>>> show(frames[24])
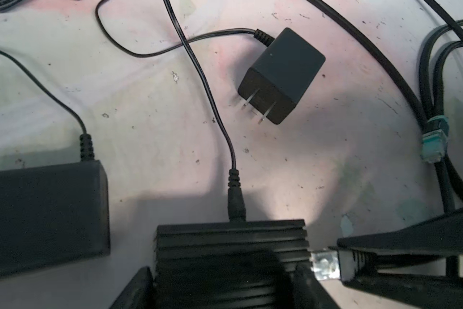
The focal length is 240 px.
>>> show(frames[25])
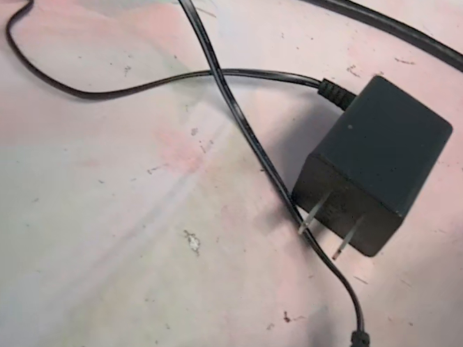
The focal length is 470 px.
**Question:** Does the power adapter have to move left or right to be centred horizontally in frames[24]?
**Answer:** right

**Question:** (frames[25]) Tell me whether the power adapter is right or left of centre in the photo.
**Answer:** right

